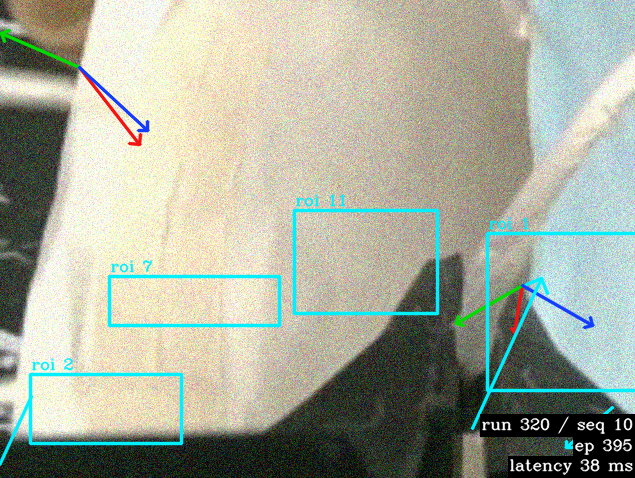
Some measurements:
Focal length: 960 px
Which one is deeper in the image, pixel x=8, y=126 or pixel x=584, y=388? Pixel x=8, y=126
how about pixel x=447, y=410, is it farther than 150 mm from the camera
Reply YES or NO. NO
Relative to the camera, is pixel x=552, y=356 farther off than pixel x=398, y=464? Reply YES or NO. YES
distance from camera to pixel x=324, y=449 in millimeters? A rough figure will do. About 37 mm
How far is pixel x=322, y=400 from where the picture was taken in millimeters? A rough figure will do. About 92 mm
